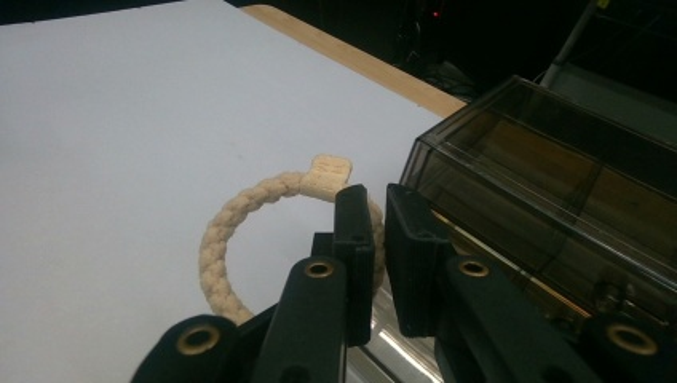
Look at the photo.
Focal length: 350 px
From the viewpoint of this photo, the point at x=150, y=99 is 13.4in away.
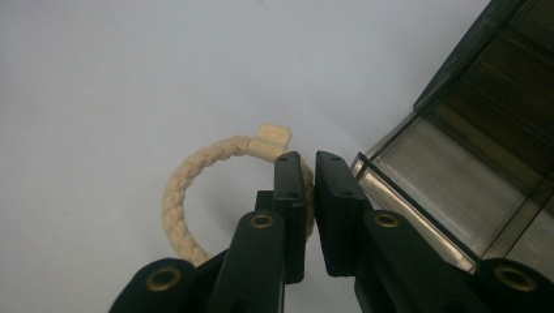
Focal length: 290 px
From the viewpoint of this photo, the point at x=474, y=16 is 8.6in away.
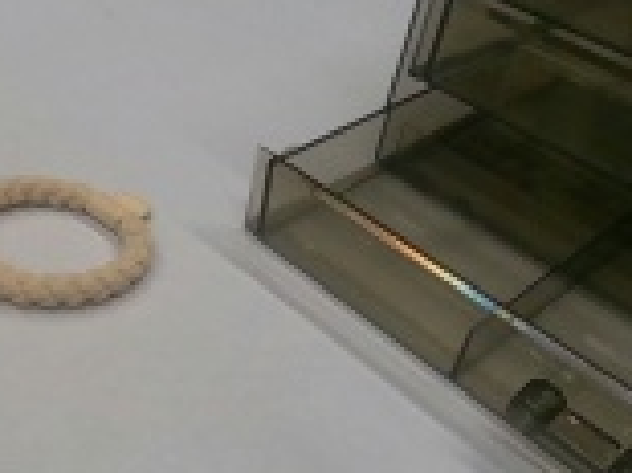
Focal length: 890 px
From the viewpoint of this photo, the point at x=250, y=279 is 10.1in away.
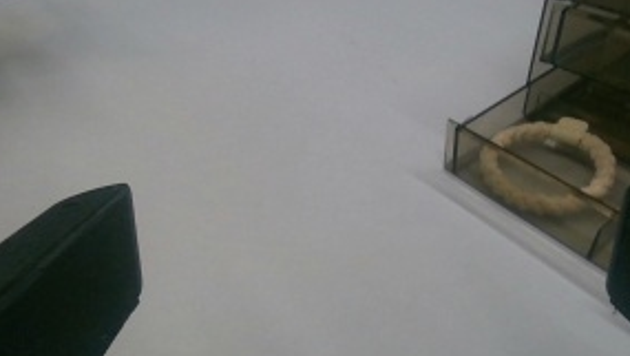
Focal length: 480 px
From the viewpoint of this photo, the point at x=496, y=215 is 8.4in away.
